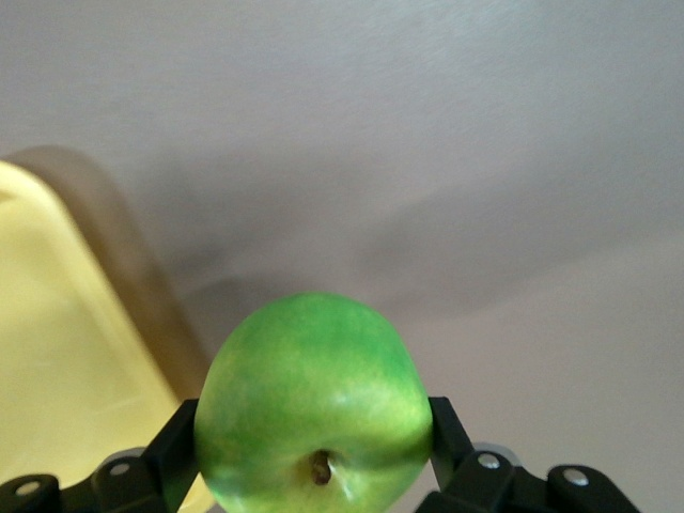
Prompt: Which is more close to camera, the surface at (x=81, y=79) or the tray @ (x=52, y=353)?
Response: Should be the surface at (x=81, y=79).

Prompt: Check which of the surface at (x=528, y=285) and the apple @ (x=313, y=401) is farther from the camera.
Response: Probably the surface at (x=528, y=285).

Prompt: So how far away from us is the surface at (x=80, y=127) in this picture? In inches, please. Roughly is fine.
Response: I'd estimate 9 inches.

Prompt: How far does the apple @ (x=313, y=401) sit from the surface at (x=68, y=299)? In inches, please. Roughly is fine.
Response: My estimate is 9 inches.

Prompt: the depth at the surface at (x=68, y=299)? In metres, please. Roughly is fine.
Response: About 0.26 metres from the camera.

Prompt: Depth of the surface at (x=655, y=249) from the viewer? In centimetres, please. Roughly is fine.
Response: Depth: 26 centimetres.

